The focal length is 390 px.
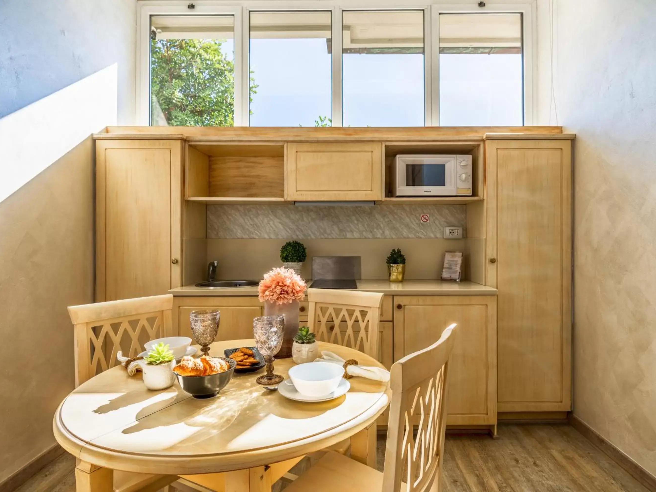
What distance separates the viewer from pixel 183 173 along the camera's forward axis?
2557 mm

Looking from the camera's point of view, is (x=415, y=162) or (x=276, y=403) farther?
(x=415, y=162)

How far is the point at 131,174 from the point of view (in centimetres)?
252

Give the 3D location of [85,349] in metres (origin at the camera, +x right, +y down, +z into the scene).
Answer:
(-0.91, 0.39, 1.50)

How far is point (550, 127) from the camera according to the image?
2761 mm

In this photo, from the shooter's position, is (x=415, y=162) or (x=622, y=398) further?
(x=415, y=162)

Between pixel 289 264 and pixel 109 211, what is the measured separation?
1210 millimetres

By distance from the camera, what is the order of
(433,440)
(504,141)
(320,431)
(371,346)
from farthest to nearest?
1. (504,141)
2. (371,346)
3. (433,440)
4. (320,431)

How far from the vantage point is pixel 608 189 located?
7.01 feet

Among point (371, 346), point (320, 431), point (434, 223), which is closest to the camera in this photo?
point (320, 431)

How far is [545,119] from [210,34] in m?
2.65

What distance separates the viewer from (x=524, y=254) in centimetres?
250

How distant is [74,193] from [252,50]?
1.70m

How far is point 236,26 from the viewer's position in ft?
10.1

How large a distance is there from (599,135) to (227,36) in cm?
269

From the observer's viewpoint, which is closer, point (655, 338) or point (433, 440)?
point (433, 440)

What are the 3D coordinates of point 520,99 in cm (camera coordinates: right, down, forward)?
(151, -115, 308)

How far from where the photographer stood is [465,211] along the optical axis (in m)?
2.98

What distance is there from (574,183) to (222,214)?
243 centimetres

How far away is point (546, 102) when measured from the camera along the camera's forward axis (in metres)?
2.92

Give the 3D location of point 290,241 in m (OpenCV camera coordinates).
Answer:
(-0.29, -0.03, 2.99)

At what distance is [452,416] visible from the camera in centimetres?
238

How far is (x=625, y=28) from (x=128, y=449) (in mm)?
2746
